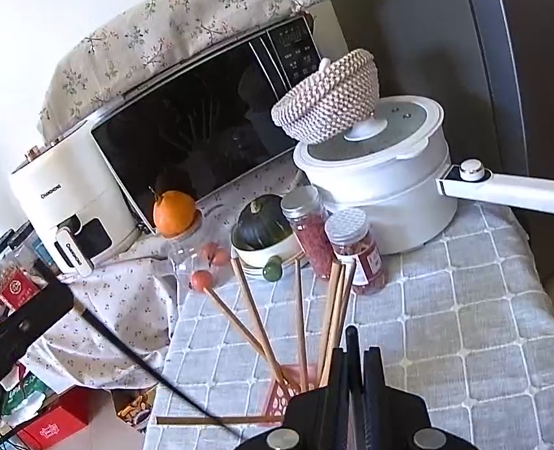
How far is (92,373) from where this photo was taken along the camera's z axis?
2.815 feet

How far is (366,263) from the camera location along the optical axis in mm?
531

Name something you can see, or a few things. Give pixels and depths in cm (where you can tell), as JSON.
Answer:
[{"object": "air fryer", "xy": [65, 205], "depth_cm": 76.5}, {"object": "white pot", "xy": [390, 179], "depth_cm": 51.1}, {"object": "jar", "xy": [311, 233], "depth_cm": 58.0}, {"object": "grey checked tablecloth", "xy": [468, 302], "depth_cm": 46.8}, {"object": "microwave", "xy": [208, 120], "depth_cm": 73.0}, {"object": "pink lattice utensil holder", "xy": [286, 394]}]

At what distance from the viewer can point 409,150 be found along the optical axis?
0.482m

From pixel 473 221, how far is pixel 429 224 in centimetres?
8.3

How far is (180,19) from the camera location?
0.616 m

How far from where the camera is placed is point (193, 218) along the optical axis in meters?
0.699

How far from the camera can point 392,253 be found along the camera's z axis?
602 millimetres

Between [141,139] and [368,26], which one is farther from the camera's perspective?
[368,26]

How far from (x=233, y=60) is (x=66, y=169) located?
1.315 feet

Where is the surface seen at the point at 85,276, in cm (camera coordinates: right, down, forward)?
(-44.2, 10.5, 83.3)

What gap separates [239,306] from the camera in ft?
2.208

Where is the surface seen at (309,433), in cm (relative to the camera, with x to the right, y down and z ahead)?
(0.6, 4.7, 8.2)

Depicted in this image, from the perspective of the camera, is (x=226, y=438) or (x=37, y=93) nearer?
(x=226, y=438)

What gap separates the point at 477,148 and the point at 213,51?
0.528 m

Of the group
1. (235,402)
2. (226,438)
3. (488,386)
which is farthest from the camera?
(235,402)

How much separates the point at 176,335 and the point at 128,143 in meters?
0.359

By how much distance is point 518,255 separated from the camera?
48.1 cm
